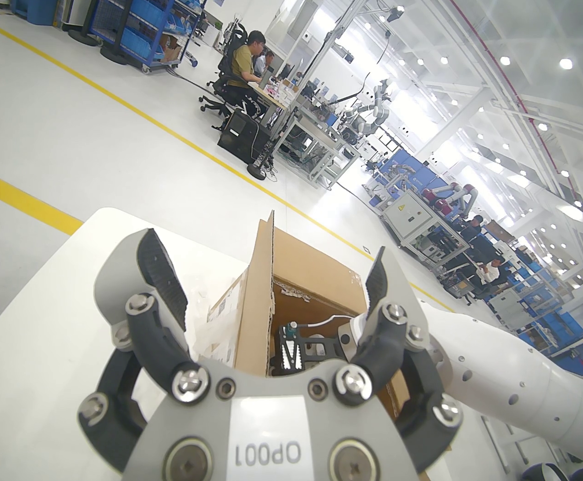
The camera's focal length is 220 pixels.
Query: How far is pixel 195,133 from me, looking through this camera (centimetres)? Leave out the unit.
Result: 231.8
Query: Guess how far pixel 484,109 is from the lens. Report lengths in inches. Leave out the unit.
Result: 225.5
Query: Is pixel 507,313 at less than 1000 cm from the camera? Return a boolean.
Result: True
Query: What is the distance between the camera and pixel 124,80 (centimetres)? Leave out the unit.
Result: 208.2
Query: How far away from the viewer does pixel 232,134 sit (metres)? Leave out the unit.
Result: 2.439
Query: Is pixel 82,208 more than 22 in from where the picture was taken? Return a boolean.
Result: True
